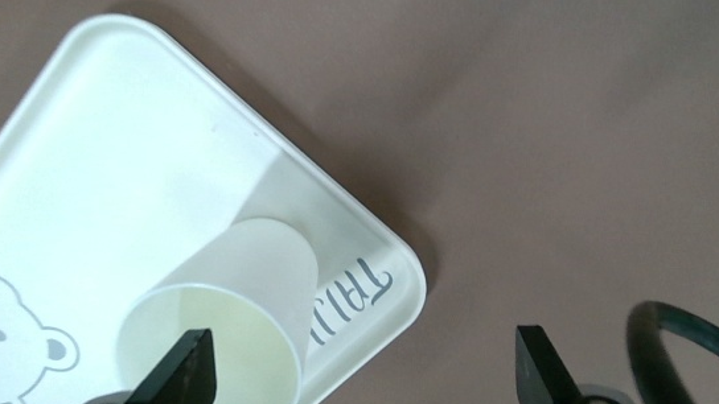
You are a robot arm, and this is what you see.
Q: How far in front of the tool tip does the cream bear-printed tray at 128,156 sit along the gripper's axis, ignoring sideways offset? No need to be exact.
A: Around 0.11 m forward.
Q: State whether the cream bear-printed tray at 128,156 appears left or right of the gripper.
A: Left, no doubt.
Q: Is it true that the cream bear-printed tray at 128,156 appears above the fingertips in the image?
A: Yes.
